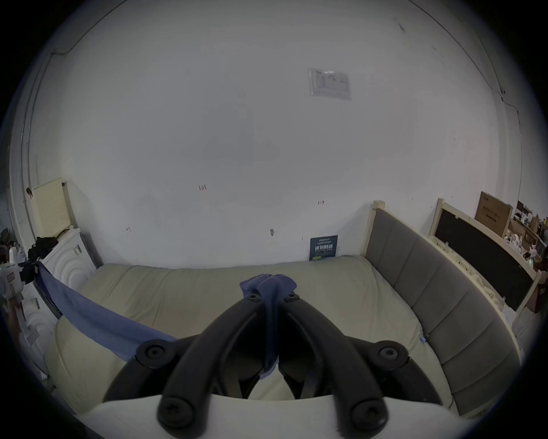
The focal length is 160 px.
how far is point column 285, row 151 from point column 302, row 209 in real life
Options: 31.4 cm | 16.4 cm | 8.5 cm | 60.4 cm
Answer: 31.4 cm
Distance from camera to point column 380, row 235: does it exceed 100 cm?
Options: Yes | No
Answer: No
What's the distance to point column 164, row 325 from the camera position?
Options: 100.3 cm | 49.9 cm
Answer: 49.9 cm
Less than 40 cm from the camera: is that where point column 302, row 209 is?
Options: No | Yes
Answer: No
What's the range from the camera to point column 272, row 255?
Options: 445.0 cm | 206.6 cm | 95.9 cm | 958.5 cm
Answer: 95.9 cm
